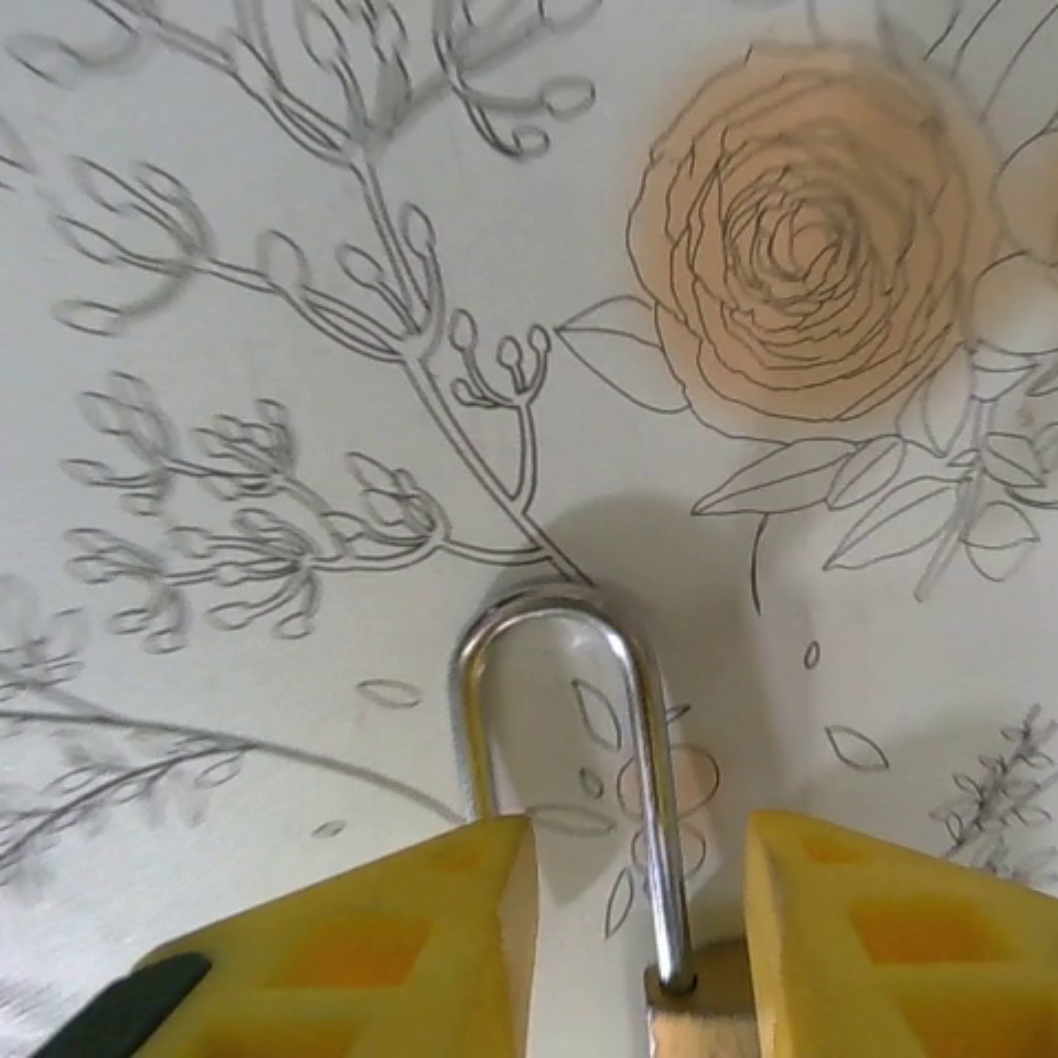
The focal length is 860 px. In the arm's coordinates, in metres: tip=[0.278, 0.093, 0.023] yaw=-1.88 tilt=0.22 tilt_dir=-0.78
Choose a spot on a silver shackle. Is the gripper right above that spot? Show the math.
Silver shackle: at (578, 605)
Where the gripper would land: (631, 794)
Gap right in the picture ~ -0.006 m
Gap up in the picture ~ 0.024 m
Picture right, in the arm's axes = (cos(yaw), sin(yaw)) = (cos(-1.88), sin(-1.88)) = (-0.304, -0.953)
Picture up, in the arm's axes = (-sin(yaw), cos(yaw)) = (0.953, -0.304)
Move = gap right * picture right + gap up * picture up = -0.006 * (-0.304, -0.953) + 0.024 * (0.953, -0.304) = (0.025, -0.002) m
Goal = tip + move = (0.278, 0.093) + (0.025, -0.002) = (0.303, 0.091) m
Length of the move = sqrt(0.025**2 + (-0.002)**2) = 0.025 m
Lined up (within 0.02 m)? 0.025 >= 0.02, so no
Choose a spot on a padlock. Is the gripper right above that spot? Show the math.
Padlock: at (702, 1015)
Where the gripper would land: (631, 794)
Gap right in the picture ~ 0.008 m
Gap up in the picture ~ -0.029 m
Picture right, in the arm's axes = (cos(yaw), sin(yaw)) = (cos(-1.88), sin(-1.88)) = (-0.304, -0.953)
Picture up, in the arm's axes = (-sin(yaw), cos(yaw)) = (0.953, -0.304)
Move = gap right * picture right + gap up * picture up = 0.008 * (-0.304, -0.953) + (-0.029) * (0.953, -0.304) = (-0.030, 0.001) m
Goal = tip + move = (0.278, 0.093) + (-0.030, 0.001) = (0.248, 0.094) m
Length of the move = sqrt((-0.030)**2 + 0.001**2) = 0.030 m
Lined up (within 0.02 m)? 0.030 >= 0.02, so no
